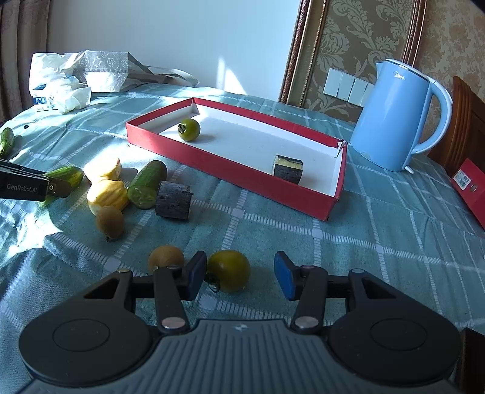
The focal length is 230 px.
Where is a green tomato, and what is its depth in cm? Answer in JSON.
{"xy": [229, 270], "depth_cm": 15.8}
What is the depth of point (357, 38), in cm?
49.3
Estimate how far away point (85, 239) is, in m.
0.182
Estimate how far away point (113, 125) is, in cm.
36.7
